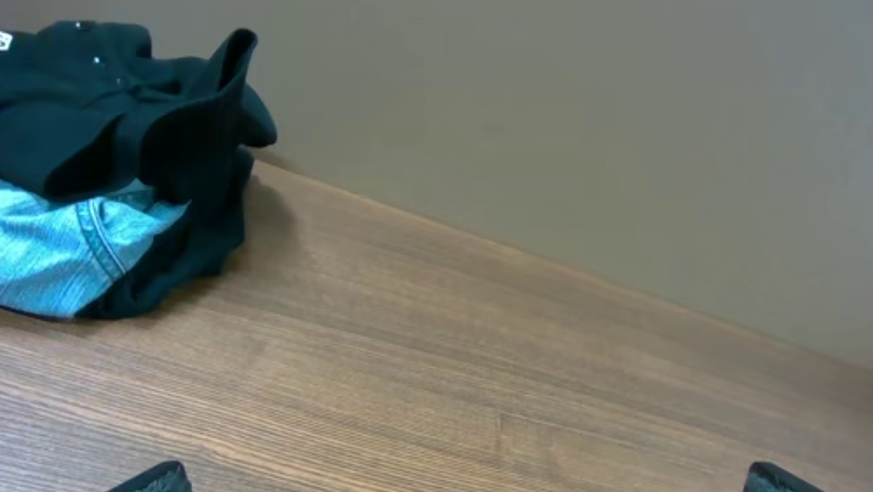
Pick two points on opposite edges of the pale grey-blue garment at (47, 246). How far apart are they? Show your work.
True size ~ 6.2 cm
Endpoints: (46, 314), (48, 201)
Apparent size = sqrt((48 - 46)**2 + (314 - 201)**2) = 113 px
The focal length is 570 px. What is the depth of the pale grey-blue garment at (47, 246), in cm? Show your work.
Distance = focal length * true size / apparent size = 570 * 6.2 / 113 = 31.3 cm
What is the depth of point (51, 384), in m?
0.284
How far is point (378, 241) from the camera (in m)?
0.538
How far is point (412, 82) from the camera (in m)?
0.547
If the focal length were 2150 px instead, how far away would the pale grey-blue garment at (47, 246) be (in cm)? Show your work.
Distance = focal length * true size / apparent size = 2150 * 6.2 / 113 = 118.0 cm
